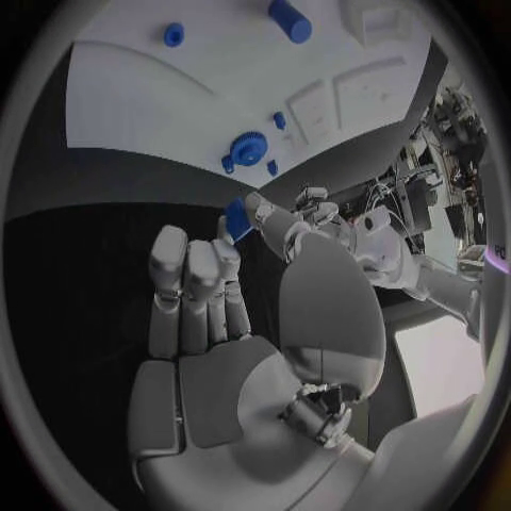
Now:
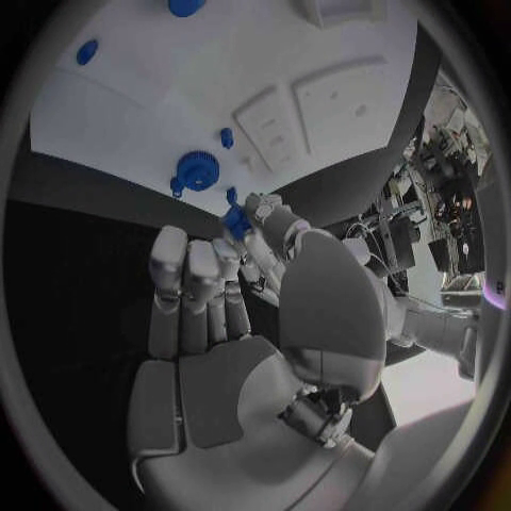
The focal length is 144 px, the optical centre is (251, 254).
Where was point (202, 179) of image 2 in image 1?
[254, 155]
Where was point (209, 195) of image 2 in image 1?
[251, 168]
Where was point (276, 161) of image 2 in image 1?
[313, 136]
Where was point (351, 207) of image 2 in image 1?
[371, 170]
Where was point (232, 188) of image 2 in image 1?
[272, 162]
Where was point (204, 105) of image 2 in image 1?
[264, 95]
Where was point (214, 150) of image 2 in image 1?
[265, 130]
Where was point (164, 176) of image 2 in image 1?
[215, 155]
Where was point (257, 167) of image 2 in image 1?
[296, 142]
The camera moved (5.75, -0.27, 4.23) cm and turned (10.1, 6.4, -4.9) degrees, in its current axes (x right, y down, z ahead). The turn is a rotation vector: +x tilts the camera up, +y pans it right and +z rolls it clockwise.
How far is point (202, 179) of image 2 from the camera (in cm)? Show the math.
In image 1: (254, 155)
Lens distortion: too large to triangulate
Estimated depth ~ 18.2 cm
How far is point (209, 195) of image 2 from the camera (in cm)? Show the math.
In image 1: (251, 168)
Lens distortion: too large to triangulate
Estimated depth ~ 25.6 cm
